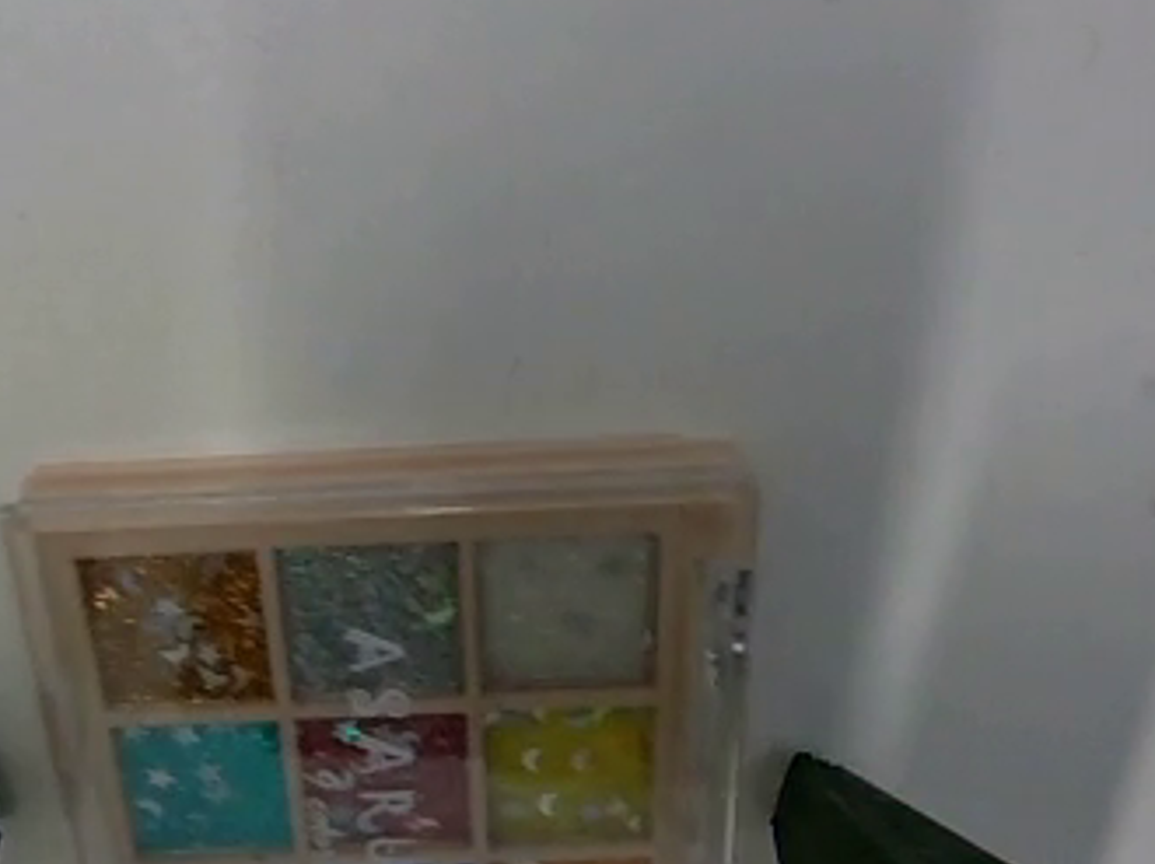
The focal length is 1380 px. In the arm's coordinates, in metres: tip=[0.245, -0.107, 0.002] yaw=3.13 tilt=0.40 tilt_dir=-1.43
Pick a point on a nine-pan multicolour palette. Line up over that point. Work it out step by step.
Nine-pan multicolour palette: at (379, 757)
Going straight down, the gripper lands at: (381, 787)
Offset right in the picture ≈ 0.000 m
Offset up in the picture ≈ 0.005 m
Picture right, in the arm's axes = (cos(yaw), sin(yaw)) = (cos(3.13), sin(3.13)) = (-1.000, 0.012)
Picture up, in the arm's axes = (-sin(yaw), cos(yaw)) = (-0.012, -1.000)
Move = offset right * picture right + offset up * picture up = 0.000 * (-1.000, 0.012) + 0.005 * (-0.012, -1.000) = (0.000, -0.005) m
New position = tip + move = (0.245, -0.107) + (0.000, -0.005) = (0.245, -0.112) m
Length of the move = sqrt(0.000^2 + (-0.005)^2) = 0.005 m
Already lined up (within 0.02 m)? 0.005 < 0.02, so yes
